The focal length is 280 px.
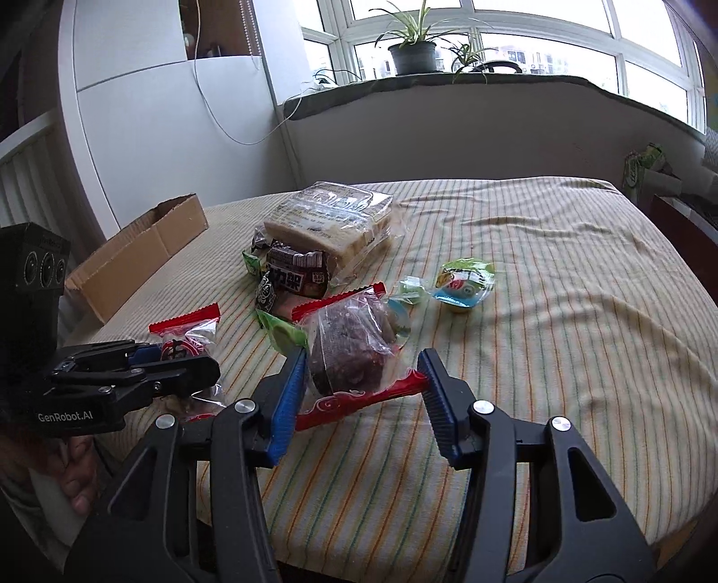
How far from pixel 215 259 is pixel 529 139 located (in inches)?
30.31

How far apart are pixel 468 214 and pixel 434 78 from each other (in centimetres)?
55.6

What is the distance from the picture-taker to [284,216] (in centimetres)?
23.9

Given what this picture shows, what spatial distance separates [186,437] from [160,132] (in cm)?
63.5

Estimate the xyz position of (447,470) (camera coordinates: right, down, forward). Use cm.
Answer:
(3.7, 7.8, 9.2)

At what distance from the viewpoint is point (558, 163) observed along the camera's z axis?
568mm

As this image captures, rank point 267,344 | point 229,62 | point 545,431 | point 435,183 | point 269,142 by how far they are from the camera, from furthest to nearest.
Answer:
point 269,142 > point 229,62 > point 435,183 > point 267,344 > point 545,431

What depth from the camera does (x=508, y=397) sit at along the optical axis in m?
0.111

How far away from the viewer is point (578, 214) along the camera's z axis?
0.745ft

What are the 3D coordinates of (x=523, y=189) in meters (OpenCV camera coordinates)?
(0.209, -0.119, 0.294)

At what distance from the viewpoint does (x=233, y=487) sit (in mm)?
45

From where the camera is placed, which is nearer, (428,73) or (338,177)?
(428,73)

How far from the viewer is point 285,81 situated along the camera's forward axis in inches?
29.38

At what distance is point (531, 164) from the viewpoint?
60.5 centimetres

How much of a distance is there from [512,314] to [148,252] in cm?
42.2

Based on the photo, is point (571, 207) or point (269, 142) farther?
point (269, 142)

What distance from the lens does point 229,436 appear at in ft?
0.208

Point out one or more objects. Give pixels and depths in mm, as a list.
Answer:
- jelly cup (465, 287): 153 mm
- striped tablecloth (561, 337): 127 mm
- open cardboard box (135, 256): 281 mm
